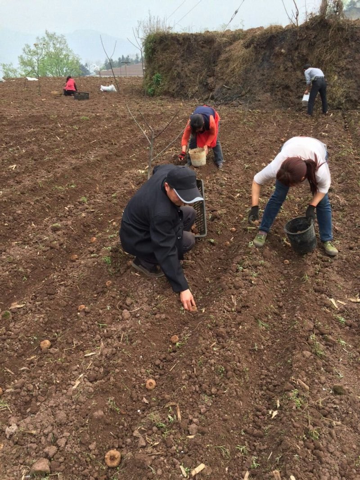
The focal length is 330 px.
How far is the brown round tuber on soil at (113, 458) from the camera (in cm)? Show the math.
Edge pixels: (112, 449), (112, 468)
Actual size ≈ 11.9 cm
Size in pixels = 468 - 449 = 19 px
Depth = focal length · actual size / size in pixels = 330 · 11.9 / 19 = 206.7 cm
